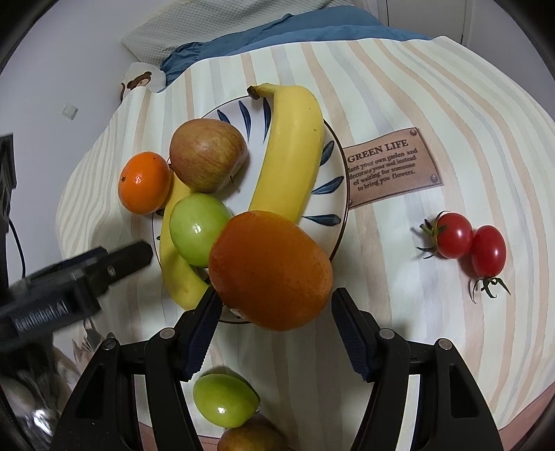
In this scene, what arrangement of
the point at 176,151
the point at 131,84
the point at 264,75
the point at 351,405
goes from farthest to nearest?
the point at 131,84 > the point at 264,75 > the point at 176,151 > the point at 351,405

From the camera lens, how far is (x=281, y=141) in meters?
0.120

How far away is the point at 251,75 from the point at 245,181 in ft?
0.472

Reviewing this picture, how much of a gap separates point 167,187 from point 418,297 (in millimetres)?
213

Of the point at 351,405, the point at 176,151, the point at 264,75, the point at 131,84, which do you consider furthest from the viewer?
the point at 131,84

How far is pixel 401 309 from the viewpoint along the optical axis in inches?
4.10

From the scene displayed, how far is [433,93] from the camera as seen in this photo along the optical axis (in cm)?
11.6

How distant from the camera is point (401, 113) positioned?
4.96 inches

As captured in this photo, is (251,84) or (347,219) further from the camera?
(251,84)

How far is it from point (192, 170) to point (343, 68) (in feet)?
0.610

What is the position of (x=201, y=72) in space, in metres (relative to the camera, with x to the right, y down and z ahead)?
(-0.093, -0.200, 0.196)

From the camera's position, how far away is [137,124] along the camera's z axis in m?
0.201

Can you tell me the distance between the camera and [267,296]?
84 mm

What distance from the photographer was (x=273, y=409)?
0.439 ft

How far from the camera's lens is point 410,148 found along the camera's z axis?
115 millimetres

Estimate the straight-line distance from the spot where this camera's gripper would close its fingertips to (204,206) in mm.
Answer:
80

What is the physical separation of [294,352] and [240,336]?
1.97 inches

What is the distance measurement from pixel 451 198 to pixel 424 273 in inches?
1.98

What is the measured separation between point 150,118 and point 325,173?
0.244 meters

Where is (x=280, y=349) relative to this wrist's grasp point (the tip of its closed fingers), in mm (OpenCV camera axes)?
(2, 48, 13)

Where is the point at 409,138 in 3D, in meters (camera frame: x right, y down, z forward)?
(0.092, -0.066, 0.117)

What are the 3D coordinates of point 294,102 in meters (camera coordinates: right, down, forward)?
(0.012, -0.084, 0.117)

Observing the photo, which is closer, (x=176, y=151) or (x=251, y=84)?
(x=176, y=151)

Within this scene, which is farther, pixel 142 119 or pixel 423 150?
pixel 142 119

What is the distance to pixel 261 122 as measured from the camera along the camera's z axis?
0.572 feet

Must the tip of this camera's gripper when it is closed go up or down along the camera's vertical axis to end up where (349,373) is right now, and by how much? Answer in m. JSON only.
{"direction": "down", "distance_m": 0.052}

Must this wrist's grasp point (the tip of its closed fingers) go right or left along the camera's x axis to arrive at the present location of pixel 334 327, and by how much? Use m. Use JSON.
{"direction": "right", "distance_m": 0.036}
